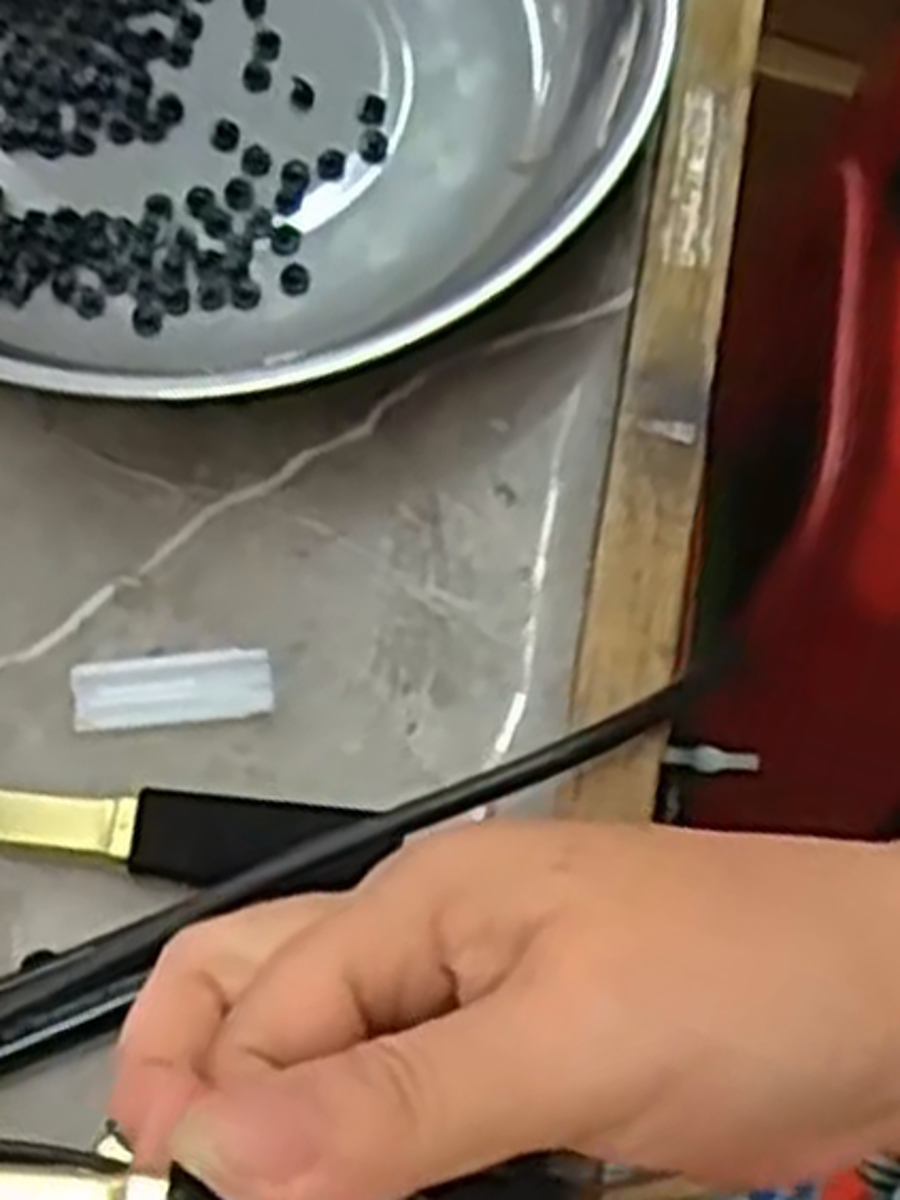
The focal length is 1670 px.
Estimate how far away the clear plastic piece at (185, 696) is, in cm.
35.4
